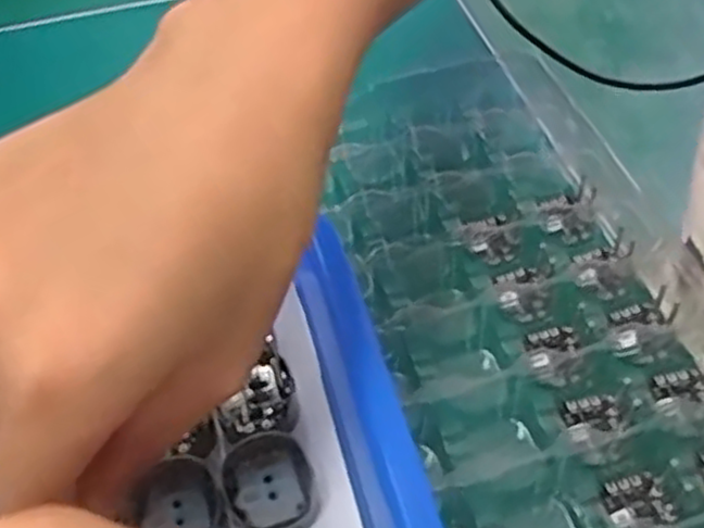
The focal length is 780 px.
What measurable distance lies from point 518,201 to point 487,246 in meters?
0.022

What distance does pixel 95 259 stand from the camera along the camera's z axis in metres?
0.146

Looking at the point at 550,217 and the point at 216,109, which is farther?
the point at 550,217

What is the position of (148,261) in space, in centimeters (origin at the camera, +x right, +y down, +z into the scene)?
(-3.9, -0.1, 14.9)

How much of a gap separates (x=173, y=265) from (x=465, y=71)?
0.775 feet

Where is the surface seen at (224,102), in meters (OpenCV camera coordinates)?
(-0.027, -0.034, 0.163)

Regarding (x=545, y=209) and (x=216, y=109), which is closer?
(x=216, y=109)

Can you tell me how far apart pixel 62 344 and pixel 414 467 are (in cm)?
10.2

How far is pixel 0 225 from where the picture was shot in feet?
0.504

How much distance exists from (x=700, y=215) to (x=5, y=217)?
265mm

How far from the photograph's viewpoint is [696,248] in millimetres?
321

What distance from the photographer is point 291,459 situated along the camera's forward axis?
22.3 cm

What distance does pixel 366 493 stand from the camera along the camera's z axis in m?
0.218

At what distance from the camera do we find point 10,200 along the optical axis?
15.7 cm

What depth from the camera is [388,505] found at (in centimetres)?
20.8

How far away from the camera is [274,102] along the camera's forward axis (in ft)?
0.553

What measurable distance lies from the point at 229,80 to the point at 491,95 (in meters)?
0.216

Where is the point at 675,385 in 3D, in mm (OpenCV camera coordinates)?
(110, 41, 265)

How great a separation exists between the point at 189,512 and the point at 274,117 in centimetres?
11.4

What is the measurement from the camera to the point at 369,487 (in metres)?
0.217
